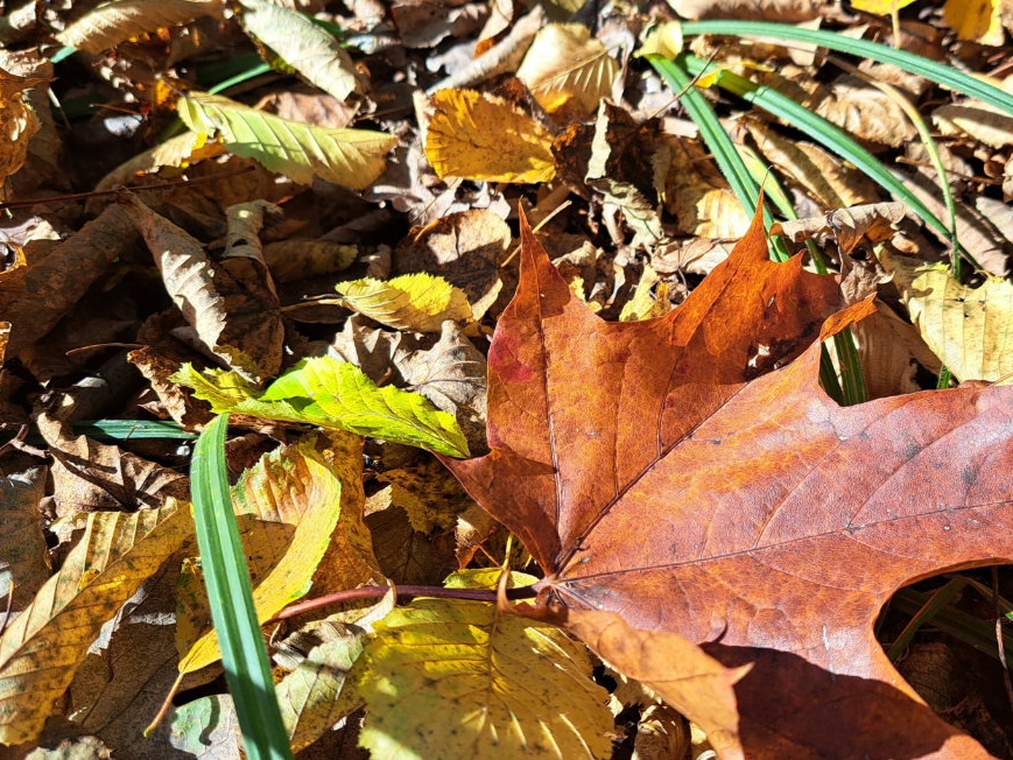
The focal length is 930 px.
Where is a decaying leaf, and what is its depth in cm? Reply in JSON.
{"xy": [331, 402], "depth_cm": 16.9}
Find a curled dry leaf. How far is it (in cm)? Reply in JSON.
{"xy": [289, 142], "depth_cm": 22.9}
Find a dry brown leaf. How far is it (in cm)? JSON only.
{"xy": [213, 298], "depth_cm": 19.5}
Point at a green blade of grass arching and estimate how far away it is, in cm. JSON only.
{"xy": [1001, 104], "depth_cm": 19.5}
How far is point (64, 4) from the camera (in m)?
0.245
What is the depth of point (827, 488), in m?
0.146
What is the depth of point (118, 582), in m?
0.159
